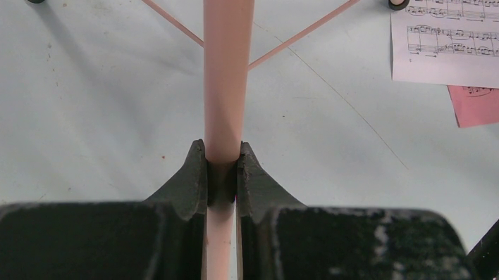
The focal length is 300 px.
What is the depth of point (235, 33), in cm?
8.2
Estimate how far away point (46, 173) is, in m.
0.29
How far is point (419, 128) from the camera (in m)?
0.31
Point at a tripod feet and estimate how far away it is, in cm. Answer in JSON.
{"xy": [37, 0], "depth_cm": 31.3}
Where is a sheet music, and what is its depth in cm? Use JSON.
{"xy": [458, 28], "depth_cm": 32.8}
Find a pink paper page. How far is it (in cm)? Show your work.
Location: (485, 105)
Opposite edges: (487, 88), (487, 123)
Size in the image = 123 - 88 = 35 px
Physical size: about 3.8 cm
Distance from the camera = focal length * physical size / size in the image = 300 * 3.8 / 35 = 32.6 cm
